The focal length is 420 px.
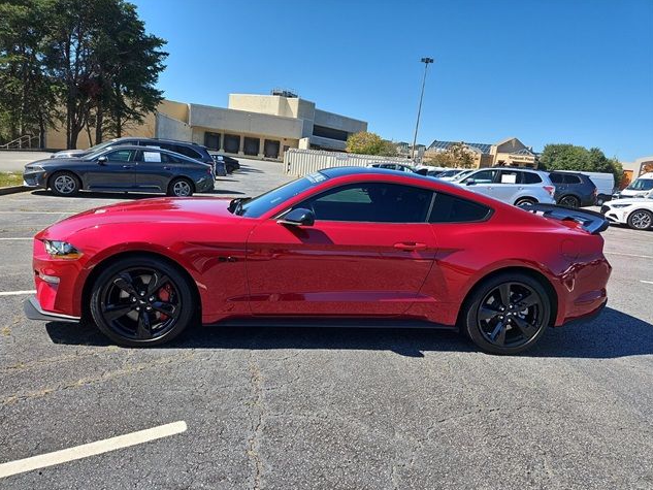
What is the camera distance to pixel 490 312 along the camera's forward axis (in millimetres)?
3610

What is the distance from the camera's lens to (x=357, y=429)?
253cm

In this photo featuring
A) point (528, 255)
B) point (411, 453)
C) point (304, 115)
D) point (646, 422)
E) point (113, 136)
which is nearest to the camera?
point (411, 453)

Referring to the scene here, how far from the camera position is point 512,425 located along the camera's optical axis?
270cm

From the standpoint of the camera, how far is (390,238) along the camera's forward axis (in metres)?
3.35

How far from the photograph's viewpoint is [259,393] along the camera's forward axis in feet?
9.14

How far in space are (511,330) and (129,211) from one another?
338 cm

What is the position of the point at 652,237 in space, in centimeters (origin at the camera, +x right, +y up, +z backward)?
(960, 21, -1241)

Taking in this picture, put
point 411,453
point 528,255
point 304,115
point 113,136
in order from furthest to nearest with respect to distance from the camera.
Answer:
1. point 304,115
2. point 113,136
3. point 528,255
4. point 411,453

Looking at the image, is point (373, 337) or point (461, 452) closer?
point (461, 452)

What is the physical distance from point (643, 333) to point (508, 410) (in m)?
2.60

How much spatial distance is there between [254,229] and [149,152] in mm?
9837

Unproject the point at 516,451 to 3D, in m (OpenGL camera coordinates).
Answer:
(1.11, -1.20, -2.46)

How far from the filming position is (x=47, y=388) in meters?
2.65

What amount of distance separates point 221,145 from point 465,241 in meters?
61.9

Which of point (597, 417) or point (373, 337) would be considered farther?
point (373, 337)

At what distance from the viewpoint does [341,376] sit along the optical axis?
3.10 m

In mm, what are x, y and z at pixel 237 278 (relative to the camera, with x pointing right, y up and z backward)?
(-675, -251, -3205)

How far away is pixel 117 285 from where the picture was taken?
3143 mm

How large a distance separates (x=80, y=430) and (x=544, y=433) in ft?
8.98

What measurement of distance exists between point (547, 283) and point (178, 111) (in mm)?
61733

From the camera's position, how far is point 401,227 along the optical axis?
344cm

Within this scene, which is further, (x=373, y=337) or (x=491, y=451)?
(x=373, y=337)
